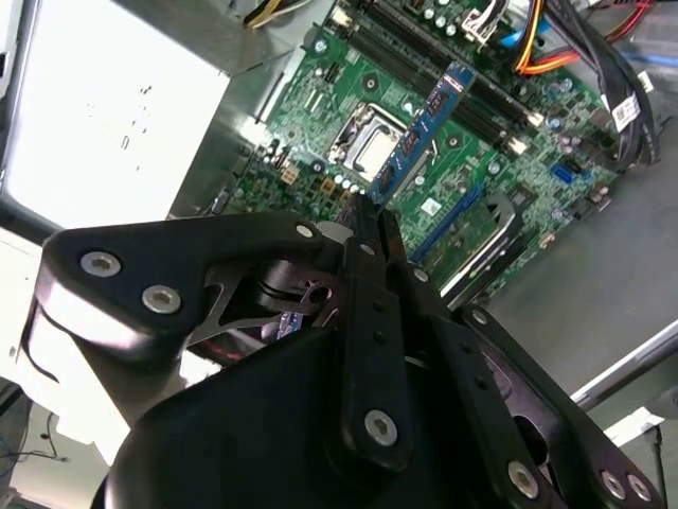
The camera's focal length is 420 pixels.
Would you say pixel (38,391) lies more than 5 centimeters from where the camera is?
Options: No | Yes
Answer:
Yes
Would you say pixel (139,268) lies more than 10 centimeters from where the camera is?
Options: No | Yes
Answer:
No
Would you say pixel (405,387) lies more than 3.6 centimeters from where the camera is?
Options: No | Yes
Answer:
Yes
Would you say pixel (349,338) lies more than 20 centimeters from where the camera is?
Options: Yes | No
Answer:
No
Would you say pixel (378,284) lies more than 17 centimeters from where the camera is?
Options: No | Yes
Answer:
No
Would you say pixel (129,365) lies more than 14 centimeters from where the camera is?
Options: No | Yes
Answer:
No
What's the distance from my viewpoint to pixel (296,84)?
Options: 31 centimeters | 17 centimeters
Answer:
31 centimeters
